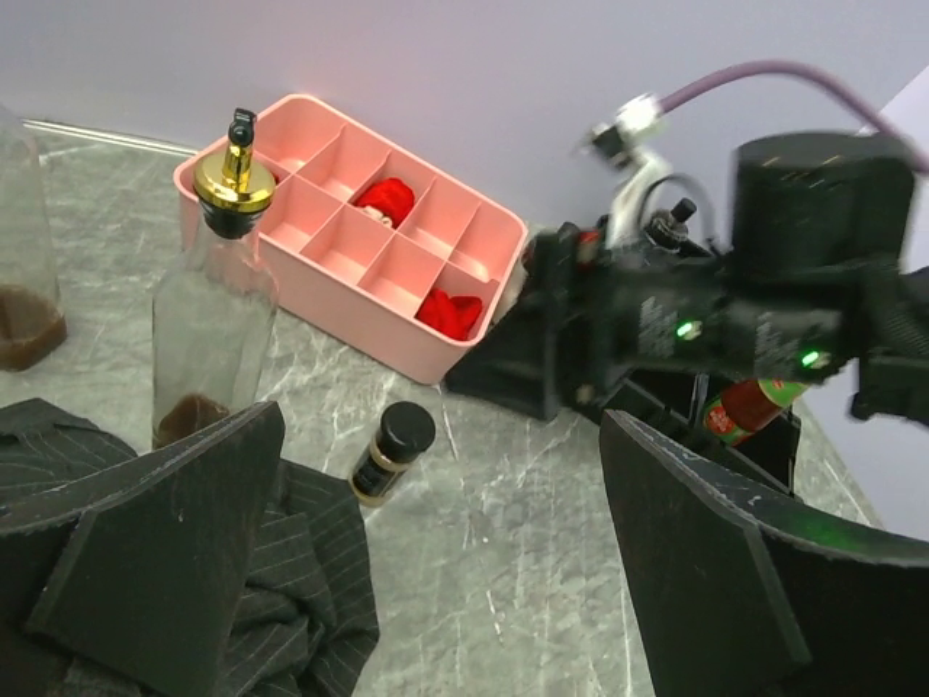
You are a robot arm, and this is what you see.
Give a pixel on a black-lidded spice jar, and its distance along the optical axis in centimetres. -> x=389, y=447, 39.8 centimetres
